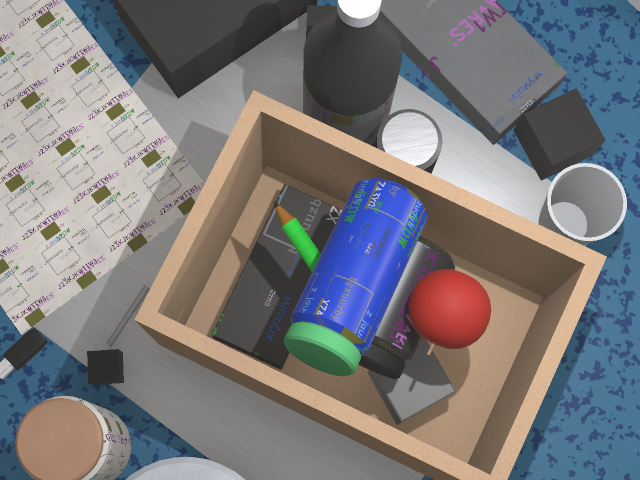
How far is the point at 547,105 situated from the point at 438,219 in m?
0.16

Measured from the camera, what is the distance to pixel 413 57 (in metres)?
1.14

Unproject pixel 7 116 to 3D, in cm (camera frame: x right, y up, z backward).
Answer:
(-28.5, 11.3, -113.7)

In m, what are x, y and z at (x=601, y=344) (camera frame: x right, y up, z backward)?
(0.250, -0.093, -1.106)

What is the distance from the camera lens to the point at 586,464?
3.560ft

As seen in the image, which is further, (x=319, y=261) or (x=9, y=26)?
(x=9, y=26)

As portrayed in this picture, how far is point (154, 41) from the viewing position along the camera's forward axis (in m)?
1.08

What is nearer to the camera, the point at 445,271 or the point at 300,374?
the point at 445,271

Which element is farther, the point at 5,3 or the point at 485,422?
the point at 5,3

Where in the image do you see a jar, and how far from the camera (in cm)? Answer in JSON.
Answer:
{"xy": [72, 441], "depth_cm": 93.2}

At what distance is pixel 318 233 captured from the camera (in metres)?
1.09

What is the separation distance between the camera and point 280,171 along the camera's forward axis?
1.13m

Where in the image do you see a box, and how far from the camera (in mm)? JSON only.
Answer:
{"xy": [274, 280], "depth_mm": 1080}

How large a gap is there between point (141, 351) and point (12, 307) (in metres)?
0.12

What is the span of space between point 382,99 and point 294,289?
199 millimetres

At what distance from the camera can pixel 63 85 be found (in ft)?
3.75

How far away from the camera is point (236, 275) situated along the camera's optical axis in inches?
43.67

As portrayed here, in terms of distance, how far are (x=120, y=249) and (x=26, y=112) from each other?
0.510 ft

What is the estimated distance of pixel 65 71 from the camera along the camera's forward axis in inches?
45.14
